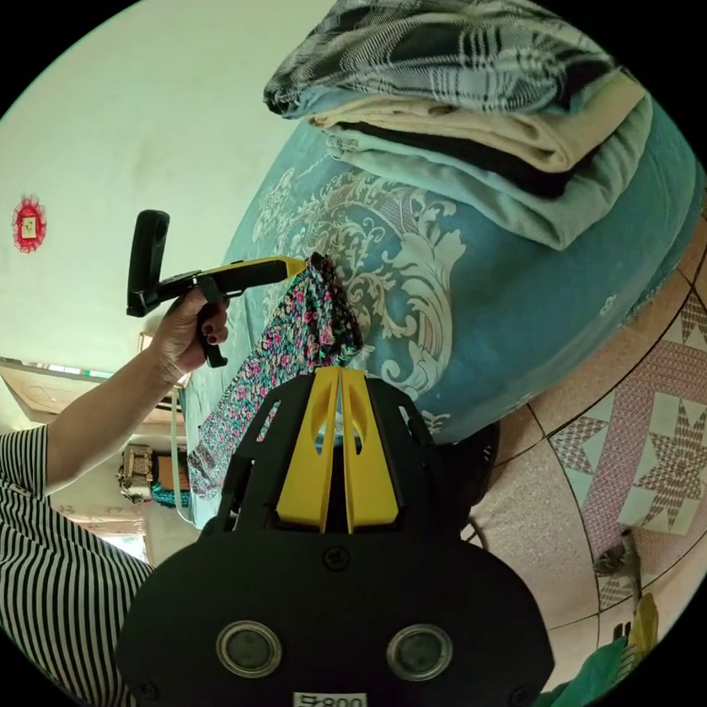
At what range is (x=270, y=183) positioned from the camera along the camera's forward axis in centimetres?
67.3

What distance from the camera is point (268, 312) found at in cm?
44.7

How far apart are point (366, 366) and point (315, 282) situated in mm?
133

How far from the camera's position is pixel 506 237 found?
0.473 feet

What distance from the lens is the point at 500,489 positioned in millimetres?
539

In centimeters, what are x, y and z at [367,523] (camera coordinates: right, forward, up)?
(0.5, 5.5, -4.7)

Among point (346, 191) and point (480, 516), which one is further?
point (480, 516)

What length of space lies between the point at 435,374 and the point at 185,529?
3730 millimetres

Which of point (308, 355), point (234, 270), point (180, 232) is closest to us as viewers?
point (234, 270)

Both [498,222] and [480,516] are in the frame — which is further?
[480,516]

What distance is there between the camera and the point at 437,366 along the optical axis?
0.187m

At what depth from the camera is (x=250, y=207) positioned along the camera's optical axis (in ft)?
2.605

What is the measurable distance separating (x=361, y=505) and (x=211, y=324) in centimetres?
26.4

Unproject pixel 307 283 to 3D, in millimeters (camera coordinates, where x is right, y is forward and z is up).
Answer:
(-58, 299, 91)

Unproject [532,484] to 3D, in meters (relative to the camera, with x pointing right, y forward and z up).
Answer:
(0.502, 0.480, -0.337)

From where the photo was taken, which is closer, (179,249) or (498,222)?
(498,222)

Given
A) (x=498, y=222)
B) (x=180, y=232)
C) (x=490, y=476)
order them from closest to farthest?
(x=498, y=222) → (x=490, y=476) → (x=180, y=232)

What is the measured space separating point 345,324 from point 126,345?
1580 mm

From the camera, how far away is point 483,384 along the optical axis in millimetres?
183

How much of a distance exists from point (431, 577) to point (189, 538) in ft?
12.312

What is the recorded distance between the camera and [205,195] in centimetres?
74.0

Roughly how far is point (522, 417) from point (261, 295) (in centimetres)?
73.0

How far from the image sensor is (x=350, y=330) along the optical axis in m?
0.234
